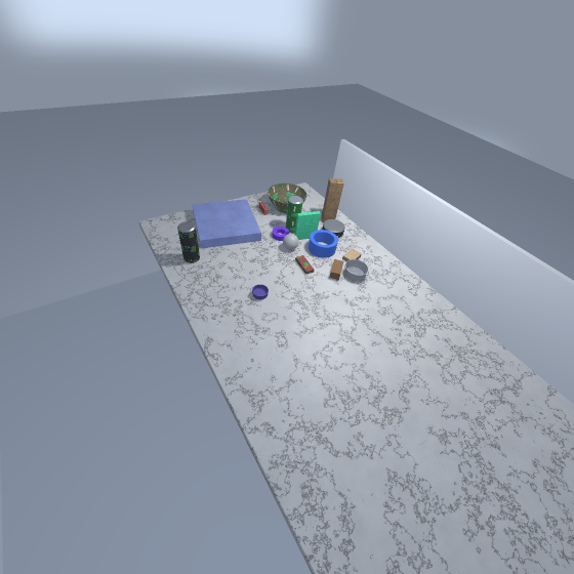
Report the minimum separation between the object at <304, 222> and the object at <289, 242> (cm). 2
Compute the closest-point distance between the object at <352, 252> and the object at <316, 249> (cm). 3
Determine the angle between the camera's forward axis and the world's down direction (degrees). 44
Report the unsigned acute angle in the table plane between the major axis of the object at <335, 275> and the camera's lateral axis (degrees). 74
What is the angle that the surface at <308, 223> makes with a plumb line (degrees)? 0
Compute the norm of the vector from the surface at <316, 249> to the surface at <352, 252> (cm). 13
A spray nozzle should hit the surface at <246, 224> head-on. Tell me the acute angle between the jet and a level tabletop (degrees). 90
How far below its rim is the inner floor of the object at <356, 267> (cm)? 3
